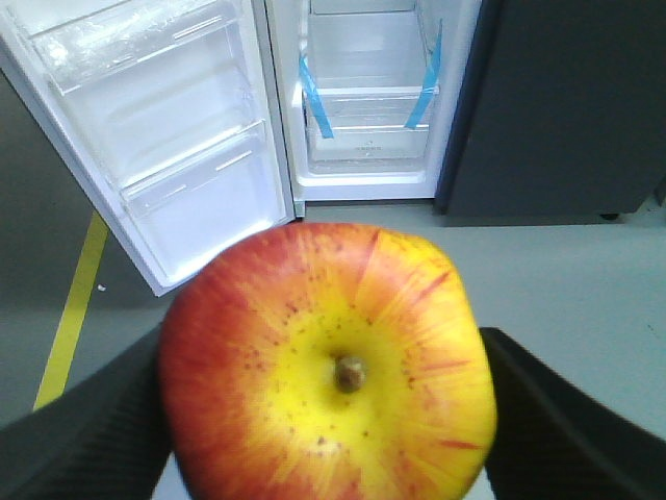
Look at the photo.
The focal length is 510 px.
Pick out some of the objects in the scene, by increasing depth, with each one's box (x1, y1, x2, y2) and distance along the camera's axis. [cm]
1. open white refrigerator: [0, 0, 482, 295]; 89.2 cm
2. dark gray cabinet: [436, 0, 666, 216]; 98.8 cm
3. blue tape strip: [300, 55, 334, 139]; 108.9 cm
4. blue tape strip: [405, 21, 442, 129]; 110.4 cm

